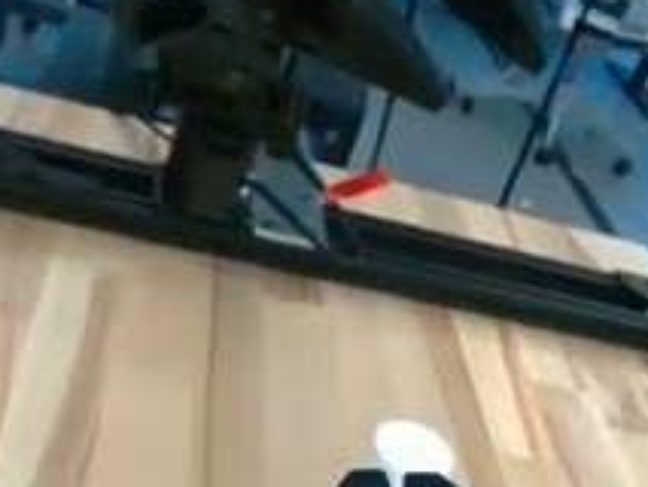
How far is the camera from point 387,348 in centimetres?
61.3

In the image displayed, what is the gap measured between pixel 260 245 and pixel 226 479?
0.21m

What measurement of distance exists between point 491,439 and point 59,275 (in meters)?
0.27

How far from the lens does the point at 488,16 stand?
352mm

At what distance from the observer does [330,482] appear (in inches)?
19.25

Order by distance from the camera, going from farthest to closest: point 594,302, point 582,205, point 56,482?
point 582,205
point 594,302
point 56,482

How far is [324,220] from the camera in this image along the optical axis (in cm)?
68.3

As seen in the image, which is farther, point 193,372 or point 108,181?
point 108,181

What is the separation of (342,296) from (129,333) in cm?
15.9

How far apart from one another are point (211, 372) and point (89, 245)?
0.13m

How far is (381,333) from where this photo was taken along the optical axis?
62.5 centimetres

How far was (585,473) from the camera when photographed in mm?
562

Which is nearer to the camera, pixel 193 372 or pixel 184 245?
pixel 193 372

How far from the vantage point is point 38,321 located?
1.750 ft

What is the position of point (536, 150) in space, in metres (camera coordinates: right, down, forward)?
(0.788, -0.336, 3.744)

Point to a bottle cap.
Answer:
(415, 448)

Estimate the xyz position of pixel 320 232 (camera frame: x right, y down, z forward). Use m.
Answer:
(-0.002, -0.006, 0.668)

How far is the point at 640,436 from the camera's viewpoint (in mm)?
611
